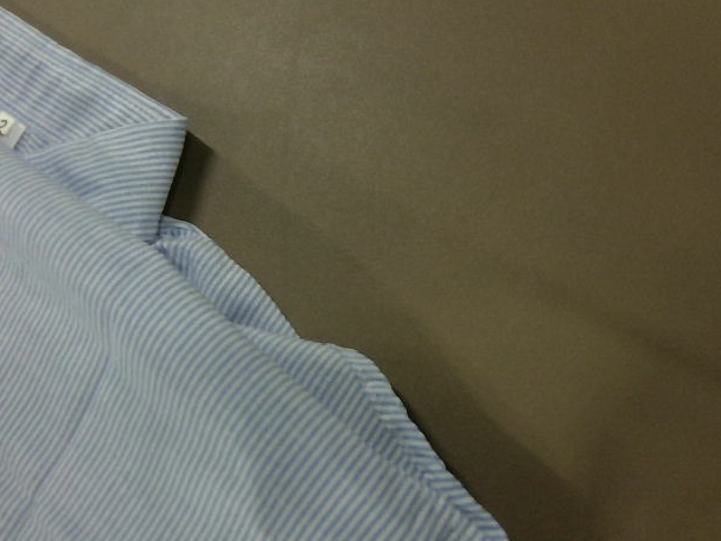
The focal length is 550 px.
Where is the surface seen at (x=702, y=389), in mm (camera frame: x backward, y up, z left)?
(-156, -34, -98)

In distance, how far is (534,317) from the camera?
171mm

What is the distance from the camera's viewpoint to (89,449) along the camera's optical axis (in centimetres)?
19.1

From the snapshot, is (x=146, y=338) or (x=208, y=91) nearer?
(x=146, y=338)

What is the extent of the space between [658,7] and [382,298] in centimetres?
13.0

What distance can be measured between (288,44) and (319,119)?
0.112ft

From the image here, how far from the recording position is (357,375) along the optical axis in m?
0.18

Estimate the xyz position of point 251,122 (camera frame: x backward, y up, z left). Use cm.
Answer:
(-20.7, 5.6, 4.1)

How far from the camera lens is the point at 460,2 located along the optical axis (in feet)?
0.64

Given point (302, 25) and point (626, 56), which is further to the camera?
point (302, 25)

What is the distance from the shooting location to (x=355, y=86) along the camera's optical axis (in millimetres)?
198

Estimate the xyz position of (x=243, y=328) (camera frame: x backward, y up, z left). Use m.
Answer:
(-0.186, -0.019, 0.040)

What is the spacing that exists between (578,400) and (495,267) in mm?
47

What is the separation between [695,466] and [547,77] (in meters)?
0.13

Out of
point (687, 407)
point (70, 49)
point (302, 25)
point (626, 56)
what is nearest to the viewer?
point (687, 407)

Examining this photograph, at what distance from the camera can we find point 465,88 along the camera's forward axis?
0.618ft

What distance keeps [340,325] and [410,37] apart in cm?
10.6

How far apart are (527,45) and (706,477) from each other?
5.65 inches

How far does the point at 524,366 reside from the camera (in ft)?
0.56

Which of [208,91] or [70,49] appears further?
[70,49]

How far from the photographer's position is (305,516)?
159 millimetres

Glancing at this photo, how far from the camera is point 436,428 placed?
172 millimetres

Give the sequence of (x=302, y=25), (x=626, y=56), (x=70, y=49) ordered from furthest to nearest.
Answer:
(x=70, y=49), (x=302, y=25), (x=626, y=56)
